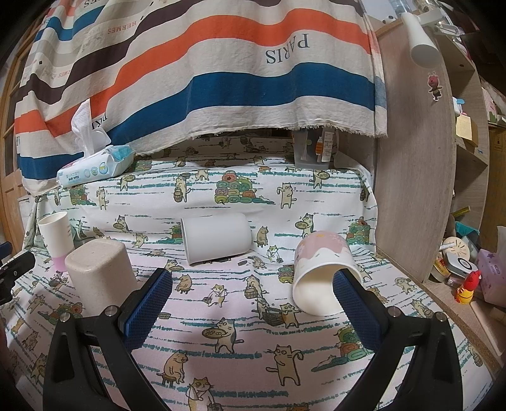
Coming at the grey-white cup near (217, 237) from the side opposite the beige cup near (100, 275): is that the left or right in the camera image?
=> Right
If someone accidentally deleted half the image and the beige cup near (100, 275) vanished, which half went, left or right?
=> Left
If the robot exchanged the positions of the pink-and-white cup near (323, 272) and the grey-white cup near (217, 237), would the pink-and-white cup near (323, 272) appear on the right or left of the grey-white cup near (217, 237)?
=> Left
